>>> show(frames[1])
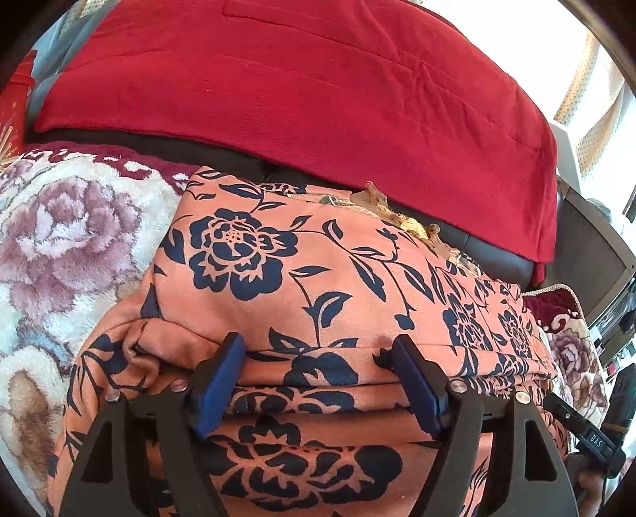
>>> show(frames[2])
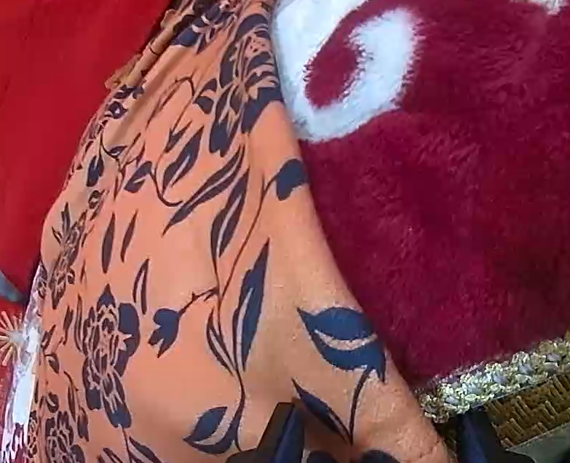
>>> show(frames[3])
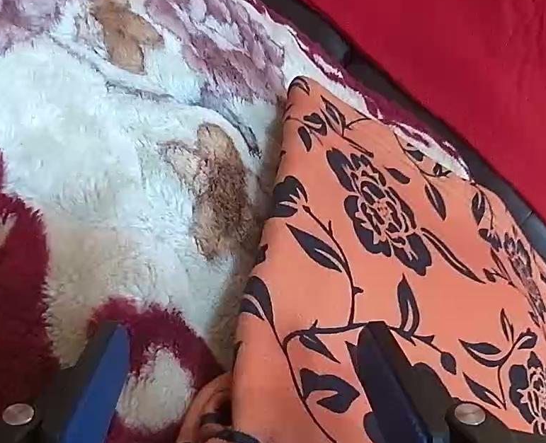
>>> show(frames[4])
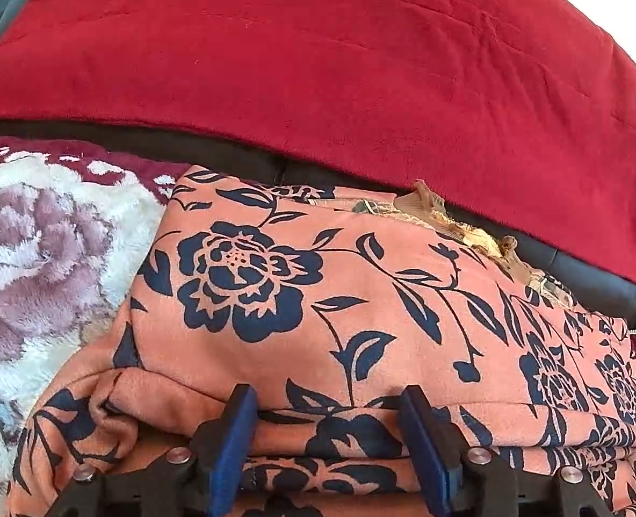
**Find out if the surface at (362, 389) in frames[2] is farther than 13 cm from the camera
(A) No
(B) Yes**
(A)

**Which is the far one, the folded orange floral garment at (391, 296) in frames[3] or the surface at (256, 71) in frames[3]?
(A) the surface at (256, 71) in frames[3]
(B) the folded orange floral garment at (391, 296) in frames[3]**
(A)

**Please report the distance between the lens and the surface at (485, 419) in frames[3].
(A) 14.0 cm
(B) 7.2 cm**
(B)

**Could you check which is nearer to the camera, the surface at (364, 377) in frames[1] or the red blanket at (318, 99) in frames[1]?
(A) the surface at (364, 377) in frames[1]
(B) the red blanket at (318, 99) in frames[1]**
(A)

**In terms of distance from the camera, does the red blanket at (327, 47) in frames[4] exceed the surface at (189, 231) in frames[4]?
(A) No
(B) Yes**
(B)

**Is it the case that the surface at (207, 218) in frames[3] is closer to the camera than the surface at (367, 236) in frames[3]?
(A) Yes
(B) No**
(A)

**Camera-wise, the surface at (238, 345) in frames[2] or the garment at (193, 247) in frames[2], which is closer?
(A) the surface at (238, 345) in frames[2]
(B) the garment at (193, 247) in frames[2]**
(A)

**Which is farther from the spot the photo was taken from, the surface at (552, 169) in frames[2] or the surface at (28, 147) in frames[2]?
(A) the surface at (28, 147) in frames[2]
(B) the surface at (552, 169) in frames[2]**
(A)

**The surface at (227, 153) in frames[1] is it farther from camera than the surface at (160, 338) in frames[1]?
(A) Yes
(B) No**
(A)

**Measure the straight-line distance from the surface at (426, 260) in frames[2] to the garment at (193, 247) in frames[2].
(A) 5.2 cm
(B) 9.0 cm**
(B)

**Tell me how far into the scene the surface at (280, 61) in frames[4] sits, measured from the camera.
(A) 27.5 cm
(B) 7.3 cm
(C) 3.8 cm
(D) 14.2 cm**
(A)

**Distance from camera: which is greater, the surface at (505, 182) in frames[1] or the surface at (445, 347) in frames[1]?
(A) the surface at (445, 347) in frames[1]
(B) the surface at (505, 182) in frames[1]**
(B)

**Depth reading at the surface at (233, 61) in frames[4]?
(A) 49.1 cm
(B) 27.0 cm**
(B)

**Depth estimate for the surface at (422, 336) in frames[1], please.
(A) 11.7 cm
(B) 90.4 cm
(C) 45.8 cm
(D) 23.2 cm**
(A)

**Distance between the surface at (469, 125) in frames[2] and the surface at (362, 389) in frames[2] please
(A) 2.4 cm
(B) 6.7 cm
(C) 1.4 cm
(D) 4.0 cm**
(B)

